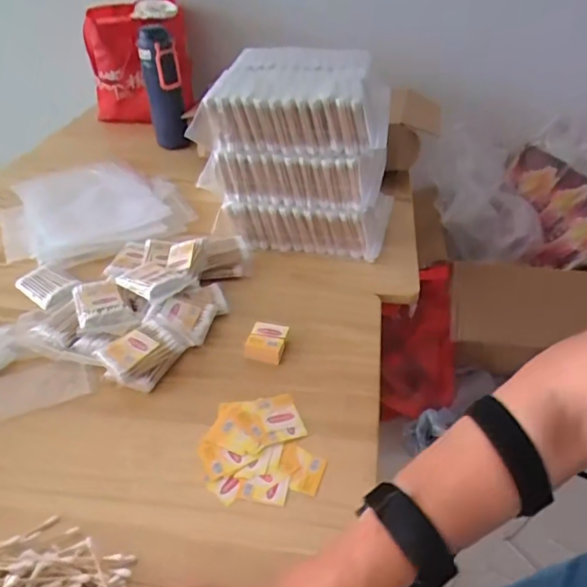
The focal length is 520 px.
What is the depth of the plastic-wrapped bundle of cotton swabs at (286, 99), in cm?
71.4
